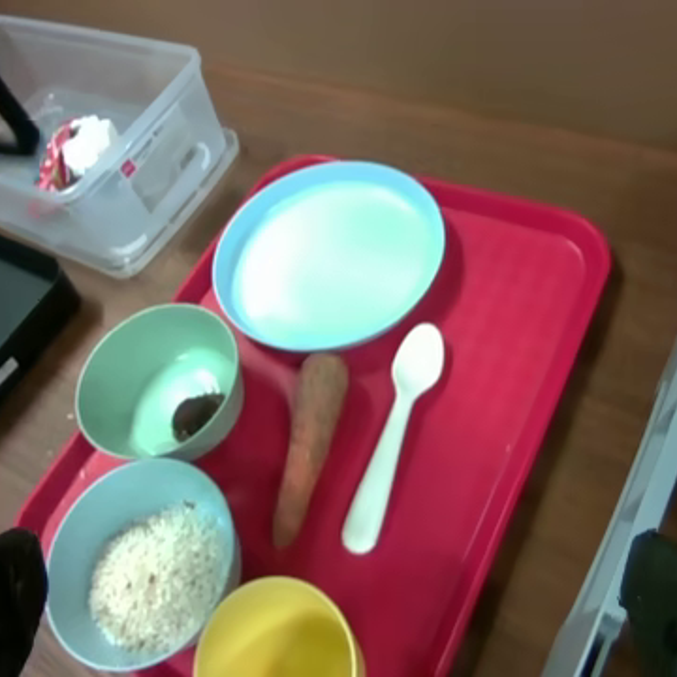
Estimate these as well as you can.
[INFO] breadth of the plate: 184 mm.
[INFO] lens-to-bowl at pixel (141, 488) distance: 390 mm.
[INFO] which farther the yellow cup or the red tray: The red tray.
